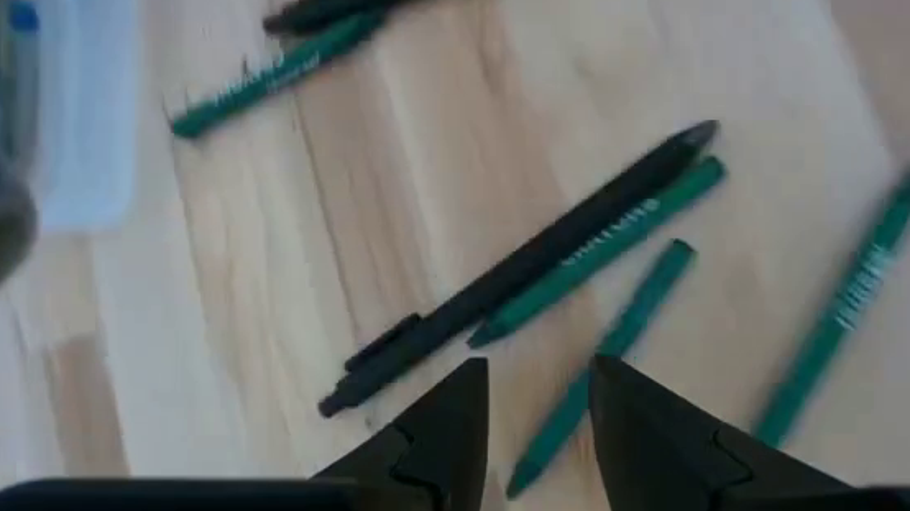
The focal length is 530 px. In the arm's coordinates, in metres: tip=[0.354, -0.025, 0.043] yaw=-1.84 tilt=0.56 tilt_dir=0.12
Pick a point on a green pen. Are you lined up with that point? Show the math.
Green pen: at (863, 276)
Going straight down, the gripper lands at: (567, 381)
Gap right in the picture: about 0.078 m
Gap up in the picture: about 0.027 m
Picture right, in the arm's axes = (cos(yaw), sin(yaw)) = (cos(-1.84), sin(-1.84)) = (-0.266, -0.964)
Picture up, in the arm's axes = (-sin(yaw), cos(yaw)) = (0.964, -0.266)
Move = gap right * picture right + gap up * picture up = 0.078 * (-0.266, -0.964) + 0.027 * (0.964, -0.266) = (0.005, -0.082) m
Goal = tip + move = (0.354, -0.025) + (0.005, -0.082) = (0.359, -0.107) m
Length of the move = sqrt(0.005^2 + (-0.082)^2) = 0.082 m
Lined up (within 0.02 m)? 0.082 >= 0.02, so no
